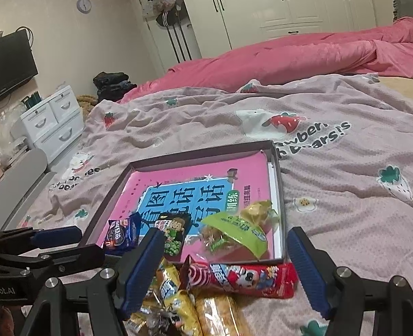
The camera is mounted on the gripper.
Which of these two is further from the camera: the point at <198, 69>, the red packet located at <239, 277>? the point at <198, 69>
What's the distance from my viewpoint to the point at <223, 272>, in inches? 7.0 inches
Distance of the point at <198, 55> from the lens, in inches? 118.8 inches
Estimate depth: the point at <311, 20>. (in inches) 73.2 inches
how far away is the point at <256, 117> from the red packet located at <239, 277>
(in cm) 34.5 centimeters
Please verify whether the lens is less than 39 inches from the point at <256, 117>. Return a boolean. true
